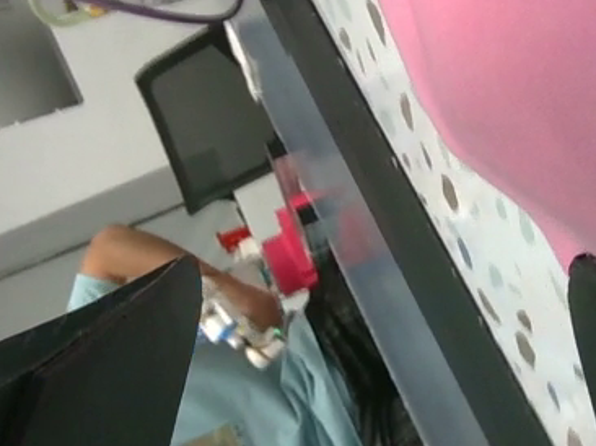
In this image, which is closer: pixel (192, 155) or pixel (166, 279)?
pixel (166, 279)
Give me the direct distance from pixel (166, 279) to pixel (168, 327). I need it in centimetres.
1
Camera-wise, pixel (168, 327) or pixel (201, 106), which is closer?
pixel (168, 327)
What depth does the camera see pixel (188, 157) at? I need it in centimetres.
171
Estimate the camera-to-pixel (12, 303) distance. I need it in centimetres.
260
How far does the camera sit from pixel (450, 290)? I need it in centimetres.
32
